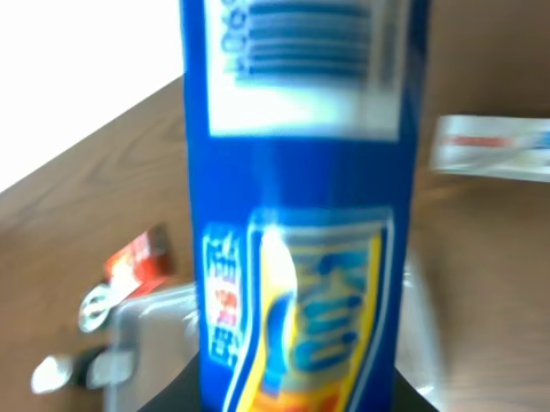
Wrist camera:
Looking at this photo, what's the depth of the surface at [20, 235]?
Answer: 760 millimeters
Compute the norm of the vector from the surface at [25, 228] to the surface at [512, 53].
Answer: 856 millimeters
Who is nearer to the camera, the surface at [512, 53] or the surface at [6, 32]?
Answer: The surface at [512, 53]
